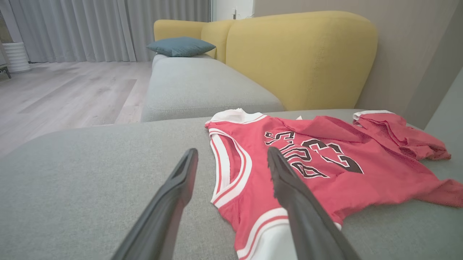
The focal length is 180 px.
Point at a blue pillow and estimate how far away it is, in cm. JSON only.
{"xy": [181, 46], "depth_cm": 152.8}
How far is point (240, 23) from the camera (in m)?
1.29
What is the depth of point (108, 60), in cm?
305.3
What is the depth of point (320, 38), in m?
0.60
